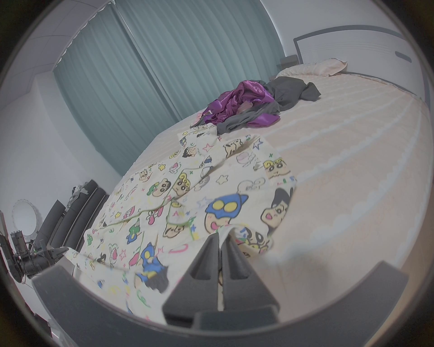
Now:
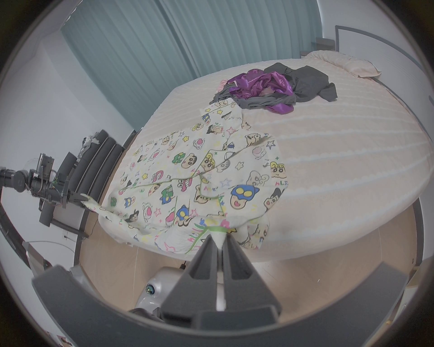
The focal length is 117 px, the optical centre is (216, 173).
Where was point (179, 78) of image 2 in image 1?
[163, 124]
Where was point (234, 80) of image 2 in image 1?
[208, 109]
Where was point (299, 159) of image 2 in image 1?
[315, 170]
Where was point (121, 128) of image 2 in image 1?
[110, 178]
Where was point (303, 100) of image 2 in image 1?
[287, 108]
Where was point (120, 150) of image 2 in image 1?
hidden
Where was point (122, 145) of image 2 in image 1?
hidden
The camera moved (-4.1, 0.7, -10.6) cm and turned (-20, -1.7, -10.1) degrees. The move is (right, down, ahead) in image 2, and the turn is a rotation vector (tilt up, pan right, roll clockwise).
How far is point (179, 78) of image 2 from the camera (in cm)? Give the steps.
In image 1: (163, 124)
Lens distortion: too large to triangulate
Depth ≈ 131.2 cm
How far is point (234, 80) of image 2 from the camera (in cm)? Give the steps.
In image 1: (208, 109)
Lens distortion: too large to triangulate
Depth ≈ 47.5 cm
